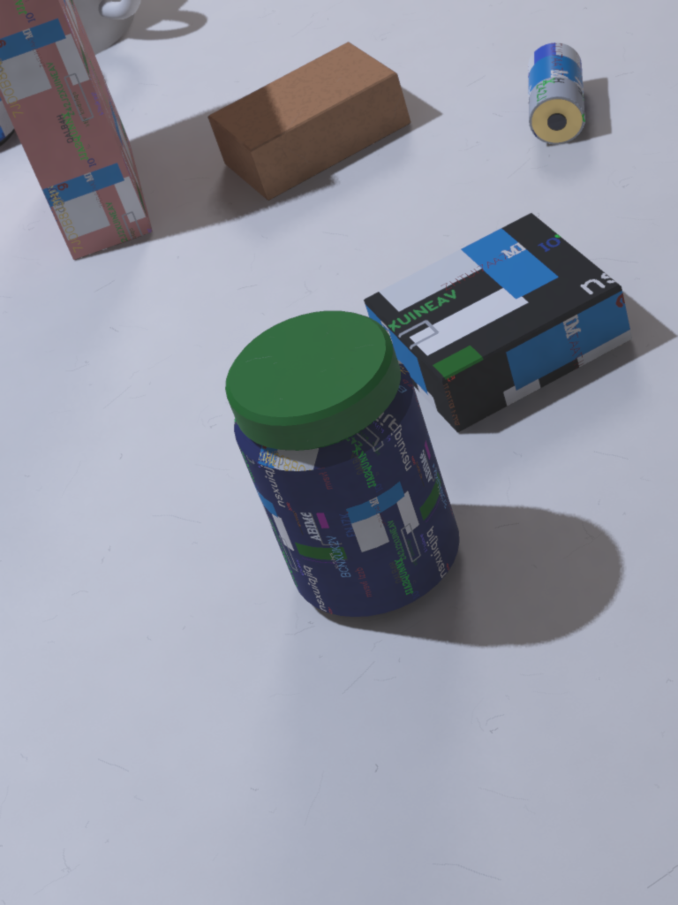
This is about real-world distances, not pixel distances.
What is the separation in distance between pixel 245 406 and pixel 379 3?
0.466 meters

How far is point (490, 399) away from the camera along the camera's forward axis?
700 mm

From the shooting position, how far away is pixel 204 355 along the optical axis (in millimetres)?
787

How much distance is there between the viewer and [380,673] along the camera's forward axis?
2.034 ft

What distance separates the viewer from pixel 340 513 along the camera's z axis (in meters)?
0.600

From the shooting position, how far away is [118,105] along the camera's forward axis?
0.982 metres

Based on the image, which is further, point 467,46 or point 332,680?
point 467,46

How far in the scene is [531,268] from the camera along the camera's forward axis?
0.722 metres

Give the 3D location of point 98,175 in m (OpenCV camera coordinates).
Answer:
(-0.115, -0.132, 0.849)

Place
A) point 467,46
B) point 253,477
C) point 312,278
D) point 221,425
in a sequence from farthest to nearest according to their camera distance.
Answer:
1. point 467,46
2. point 312,278
3. point 221,425
4. point 253,477

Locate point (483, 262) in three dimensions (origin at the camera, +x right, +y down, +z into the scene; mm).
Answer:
(60, -78, 734)

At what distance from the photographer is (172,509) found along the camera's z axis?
2.347ft

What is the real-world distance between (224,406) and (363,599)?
0.158 meters

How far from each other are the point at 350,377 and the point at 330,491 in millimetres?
39

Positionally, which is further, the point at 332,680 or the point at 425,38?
the point at 425,38

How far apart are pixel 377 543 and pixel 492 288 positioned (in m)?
0.153

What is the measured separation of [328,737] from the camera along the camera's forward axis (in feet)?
1.985

